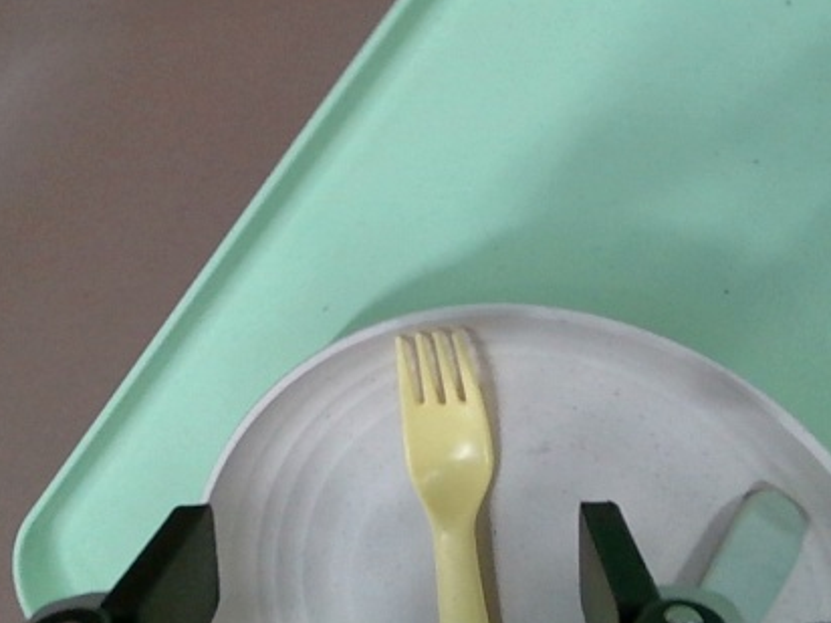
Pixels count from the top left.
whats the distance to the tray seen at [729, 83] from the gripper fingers 0.134 m.
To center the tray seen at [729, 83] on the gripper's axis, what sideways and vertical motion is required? 0.083 m right, 0.096 m up.
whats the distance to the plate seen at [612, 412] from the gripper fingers 0.076 m.
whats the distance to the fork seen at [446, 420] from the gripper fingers 0.057 m.
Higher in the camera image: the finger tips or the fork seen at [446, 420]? The fork seen at [446, 420].
